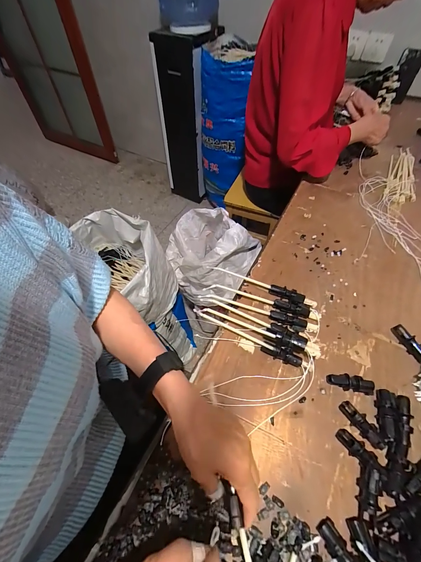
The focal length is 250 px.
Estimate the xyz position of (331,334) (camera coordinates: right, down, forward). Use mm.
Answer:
(219, 97, 457)

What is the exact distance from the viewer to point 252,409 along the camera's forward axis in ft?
1.26

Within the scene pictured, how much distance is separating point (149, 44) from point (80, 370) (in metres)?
1.22

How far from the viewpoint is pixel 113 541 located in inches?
11.64

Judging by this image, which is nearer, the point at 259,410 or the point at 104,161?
the point at 259,410

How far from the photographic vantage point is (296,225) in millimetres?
614

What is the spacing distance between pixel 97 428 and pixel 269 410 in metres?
0.24

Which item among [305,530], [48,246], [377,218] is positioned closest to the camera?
[48,246]

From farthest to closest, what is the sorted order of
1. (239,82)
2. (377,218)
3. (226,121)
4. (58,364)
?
(226,121), (239,82), (377,218), (58,364)

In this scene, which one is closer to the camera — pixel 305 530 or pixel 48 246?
pixel 48 246

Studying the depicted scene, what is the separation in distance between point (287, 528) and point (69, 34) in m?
1.85

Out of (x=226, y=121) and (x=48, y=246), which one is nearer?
(x=48, y=246)

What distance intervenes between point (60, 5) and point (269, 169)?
120.9 centimetres

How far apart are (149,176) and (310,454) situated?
73.73 inches

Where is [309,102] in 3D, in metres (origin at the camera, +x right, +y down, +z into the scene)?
(0.241, -0.435, 0.616)

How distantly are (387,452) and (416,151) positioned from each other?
888 millimetres

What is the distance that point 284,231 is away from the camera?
1.968 ft

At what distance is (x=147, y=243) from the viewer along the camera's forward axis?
699 millimetres

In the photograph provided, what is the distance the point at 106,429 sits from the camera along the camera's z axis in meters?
0.34

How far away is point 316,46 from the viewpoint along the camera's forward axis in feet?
1.71

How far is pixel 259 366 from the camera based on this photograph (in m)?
0.42

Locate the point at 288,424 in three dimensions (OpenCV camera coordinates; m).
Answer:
(0.116, 0.214, 0.374)

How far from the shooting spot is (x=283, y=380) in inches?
16.09
